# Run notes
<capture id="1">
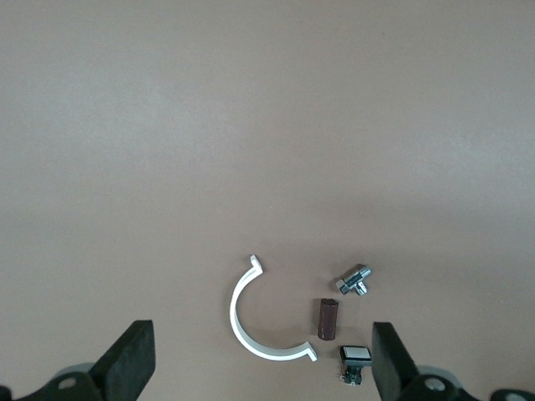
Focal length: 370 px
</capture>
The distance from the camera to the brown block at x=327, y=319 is 23.2 inches.
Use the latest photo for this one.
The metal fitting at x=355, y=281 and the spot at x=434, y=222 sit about 6.5 inches from each other.
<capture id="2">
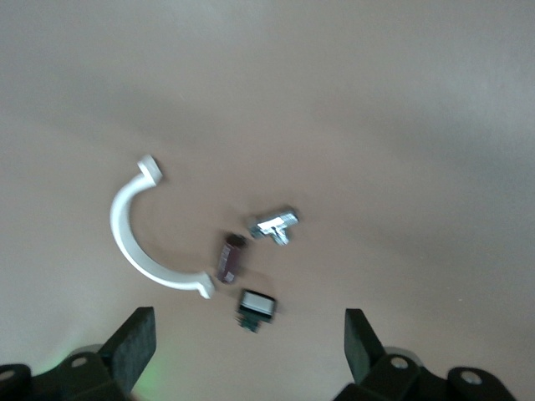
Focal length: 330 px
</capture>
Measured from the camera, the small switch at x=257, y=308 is 17.1 inches away.
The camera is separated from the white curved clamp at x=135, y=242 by 17.4 inches.
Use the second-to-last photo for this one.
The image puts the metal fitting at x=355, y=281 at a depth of 23.2 inches.
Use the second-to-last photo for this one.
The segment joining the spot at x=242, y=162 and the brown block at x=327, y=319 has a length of 11.2 inches.
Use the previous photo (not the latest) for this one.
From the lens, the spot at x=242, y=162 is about 23.1 inches away.
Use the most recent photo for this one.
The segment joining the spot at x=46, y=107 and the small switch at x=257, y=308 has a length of 14.1 inches.
